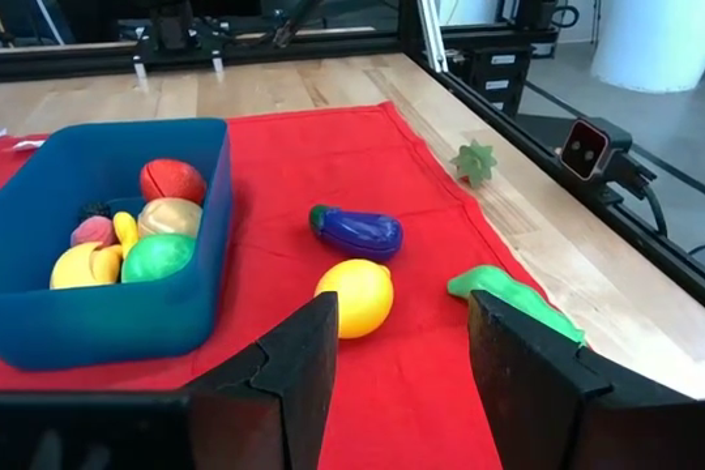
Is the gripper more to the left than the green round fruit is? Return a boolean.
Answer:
false
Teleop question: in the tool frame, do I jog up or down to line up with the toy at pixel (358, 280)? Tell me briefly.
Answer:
The gripper should go down.
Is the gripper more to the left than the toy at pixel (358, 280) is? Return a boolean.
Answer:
false
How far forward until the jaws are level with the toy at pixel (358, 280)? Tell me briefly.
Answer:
Around 11.6 centimeters to go.
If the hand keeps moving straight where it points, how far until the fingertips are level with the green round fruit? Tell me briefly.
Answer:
Approximately 12.4 centimeters.
